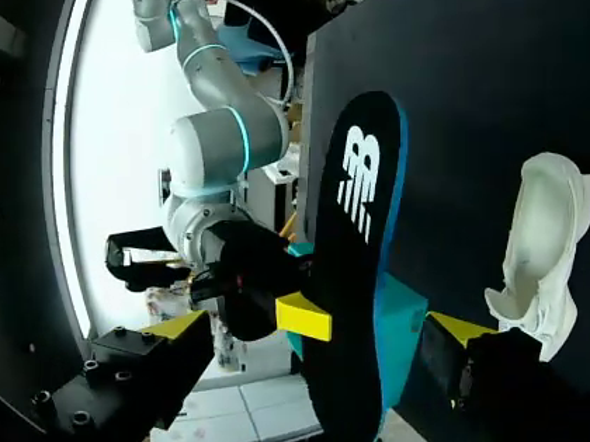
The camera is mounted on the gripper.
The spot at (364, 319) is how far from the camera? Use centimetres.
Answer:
about 15 cm
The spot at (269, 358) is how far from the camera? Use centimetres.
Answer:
about 306 cm
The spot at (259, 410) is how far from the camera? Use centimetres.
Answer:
about 267 cm
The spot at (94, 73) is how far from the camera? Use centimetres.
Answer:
about 227 cm
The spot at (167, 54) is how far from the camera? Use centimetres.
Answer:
about 248 cm
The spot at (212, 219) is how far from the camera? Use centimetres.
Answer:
about 33 cm
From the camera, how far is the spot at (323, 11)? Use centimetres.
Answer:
about 172 cm
